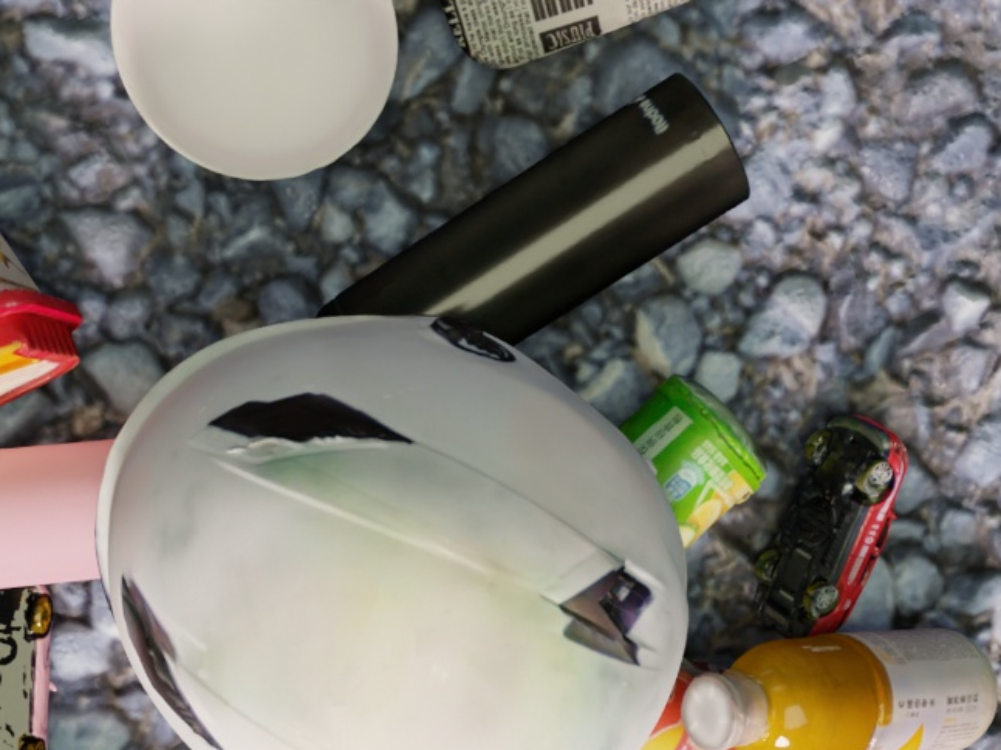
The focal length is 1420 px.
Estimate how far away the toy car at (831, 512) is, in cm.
73.4
